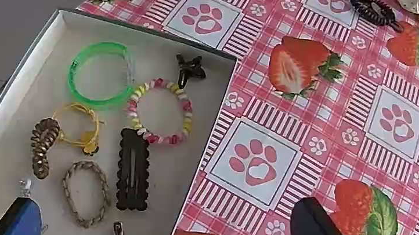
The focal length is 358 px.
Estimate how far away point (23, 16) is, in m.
1.122
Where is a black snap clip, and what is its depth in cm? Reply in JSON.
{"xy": [133, 171], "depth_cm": 32.8}
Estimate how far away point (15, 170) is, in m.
0.340
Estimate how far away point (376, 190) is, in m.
0.312
